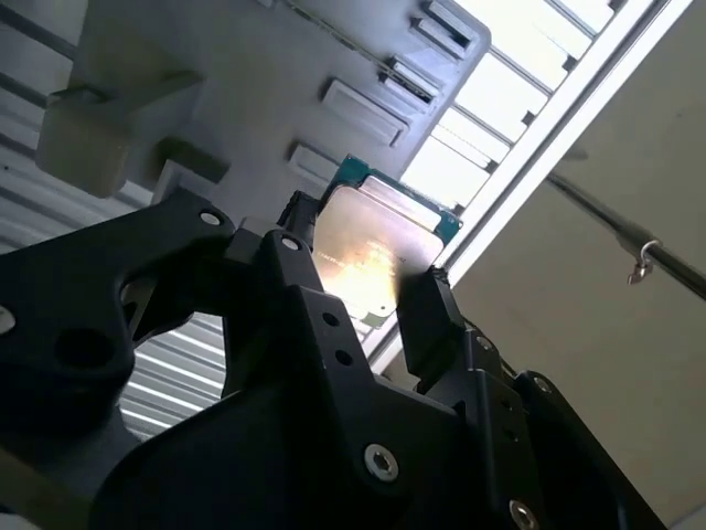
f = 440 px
How far does the camera sit from the cpu seen at [374, 246]?
=> 134 mm
What's the camera depth reading for the point at [207, 271]?
=> 99 mm
Report the depth value at the point at [534, 351].
=> 1517 mm
Please compute the straight-line distance between the point at [534, 351] and the cpu seen at [374, 246].
=> 1551 mm
Tell me the distance from the viewpoint to the point at [334, 369].
=> 73 mm
Please report the distance between the lens and the point at [238, 404].
=> 70 mm
Need depth of the point at [140, 198] from the camera.
=> 319 mm
Is the point at [388, 197] nearer the camera than the point at [207, 420], or is it the reverse?
=> The point at [207, 420]
